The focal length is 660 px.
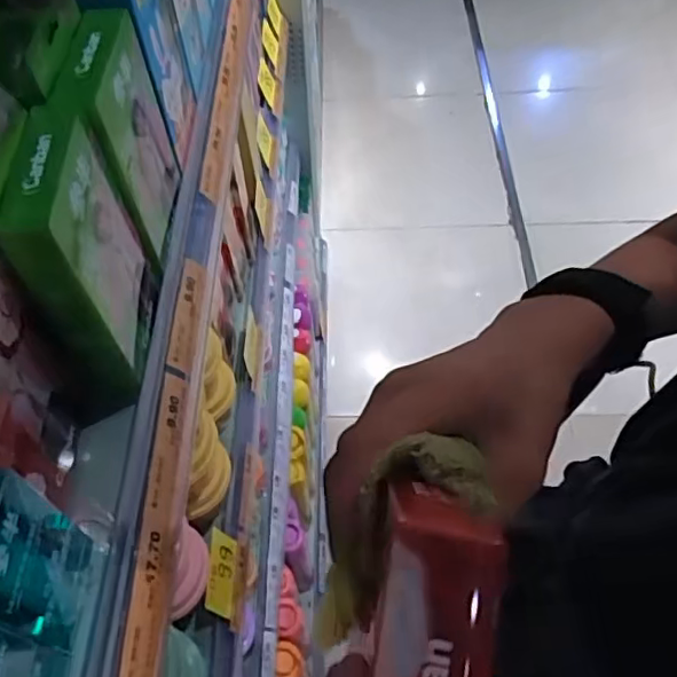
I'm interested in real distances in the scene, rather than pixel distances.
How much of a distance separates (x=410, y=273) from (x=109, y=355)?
1588 millimetres

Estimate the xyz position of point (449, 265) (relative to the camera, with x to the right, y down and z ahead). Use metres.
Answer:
(0.321, -0.216, 1.921)

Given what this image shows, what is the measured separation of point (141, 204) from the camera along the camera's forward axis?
39.5 centimetres

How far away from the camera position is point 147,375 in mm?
395

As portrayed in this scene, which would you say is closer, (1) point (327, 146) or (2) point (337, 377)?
(2) point (337, 377)

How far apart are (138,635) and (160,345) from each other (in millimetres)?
168

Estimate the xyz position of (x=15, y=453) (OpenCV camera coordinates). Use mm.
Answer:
(-154, 54, 306)

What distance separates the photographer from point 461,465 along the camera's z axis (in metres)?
0.24

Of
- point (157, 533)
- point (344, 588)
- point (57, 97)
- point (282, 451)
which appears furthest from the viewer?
point (282, 451)

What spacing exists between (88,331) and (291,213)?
1.02m

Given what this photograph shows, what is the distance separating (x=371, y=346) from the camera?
71.93 inches

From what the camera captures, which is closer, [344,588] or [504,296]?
[344,588]

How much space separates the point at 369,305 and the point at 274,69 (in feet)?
2.88

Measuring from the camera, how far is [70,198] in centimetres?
29.8

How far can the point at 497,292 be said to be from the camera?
6.316 feet

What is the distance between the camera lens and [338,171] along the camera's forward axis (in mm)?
2059

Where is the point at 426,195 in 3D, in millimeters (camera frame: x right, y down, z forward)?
(291, -478, 2174)

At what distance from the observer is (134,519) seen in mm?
360

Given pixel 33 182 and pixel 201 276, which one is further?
pixel 201 276

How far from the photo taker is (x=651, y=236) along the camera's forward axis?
0.40 metres

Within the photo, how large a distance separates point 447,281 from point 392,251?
0.592 ft

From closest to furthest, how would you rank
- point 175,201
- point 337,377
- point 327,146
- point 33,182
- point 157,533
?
point 33,182, point 157,533, point 175,201, point 337,377, point 327,146

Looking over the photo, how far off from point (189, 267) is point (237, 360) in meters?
0.32
